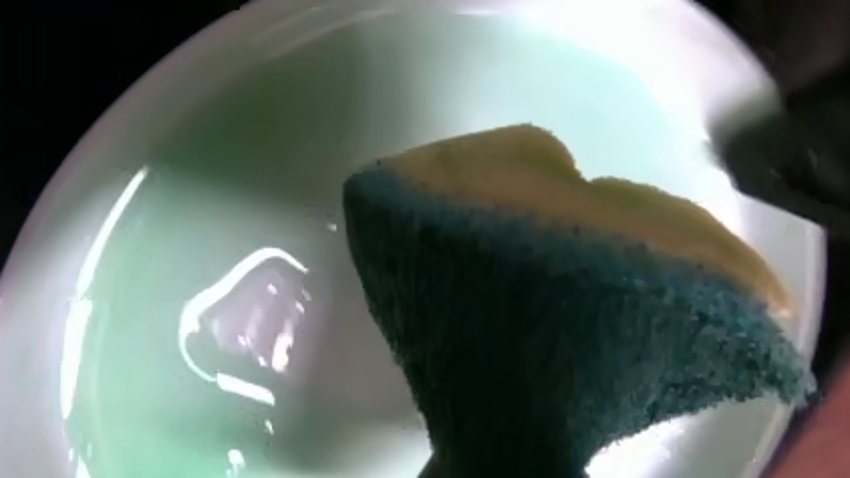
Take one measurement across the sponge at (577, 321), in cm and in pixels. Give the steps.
Real size ≈ 4.6 cm
Edge pixels: (478, 133), (636, 431)
Size in the image = √((636 - 478)² + (431 - 133)²) = 337 px
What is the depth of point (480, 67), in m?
0.139
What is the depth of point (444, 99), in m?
0.138
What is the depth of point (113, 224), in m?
0.118
